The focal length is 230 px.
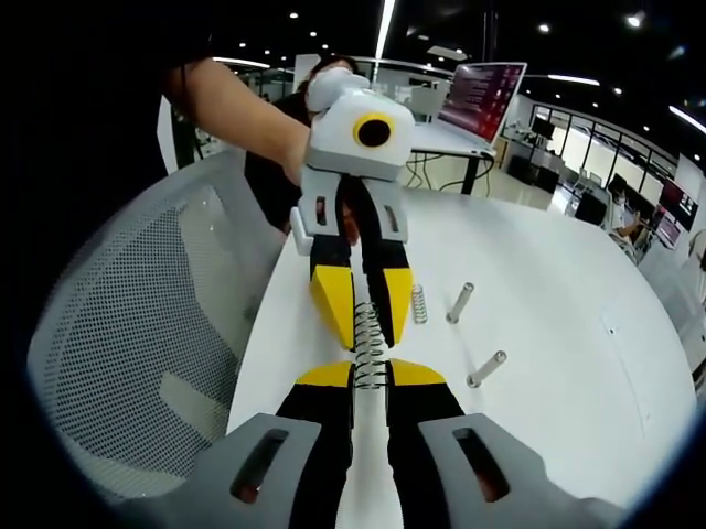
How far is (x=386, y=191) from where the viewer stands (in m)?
0.178

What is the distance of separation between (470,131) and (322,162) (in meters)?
0.498

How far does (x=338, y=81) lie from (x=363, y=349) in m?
0.178

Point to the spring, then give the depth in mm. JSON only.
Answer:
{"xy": [370, 336], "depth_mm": 125}

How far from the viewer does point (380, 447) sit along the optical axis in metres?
0.148

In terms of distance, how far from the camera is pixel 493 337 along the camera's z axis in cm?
24.2

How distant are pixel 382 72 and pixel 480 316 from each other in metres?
5.865

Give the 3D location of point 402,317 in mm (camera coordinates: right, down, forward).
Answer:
(23, 34, 134)

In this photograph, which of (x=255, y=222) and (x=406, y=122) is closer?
(x=406, y=122)

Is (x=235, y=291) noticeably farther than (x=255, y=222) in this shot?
No

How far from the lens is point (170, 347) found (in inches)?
6.00

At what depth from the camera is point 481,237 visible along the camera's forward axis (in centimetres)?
42.4

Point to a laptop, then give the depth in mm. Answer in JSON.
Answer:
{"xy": [485, 90], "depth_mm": 404}

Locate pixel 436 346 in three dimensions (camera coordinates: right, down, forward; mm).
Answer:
(80, 95, 233)

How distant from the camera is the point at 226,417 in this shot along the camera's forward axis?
0.579ft

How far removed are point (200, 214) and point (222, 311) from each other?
0.371 feet

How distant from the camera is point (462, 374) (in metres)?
0.206

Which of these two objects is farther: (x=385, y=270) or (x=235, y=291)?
(x=235, y=291)

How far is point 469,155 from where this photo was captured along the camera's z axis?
43.0 centimetres
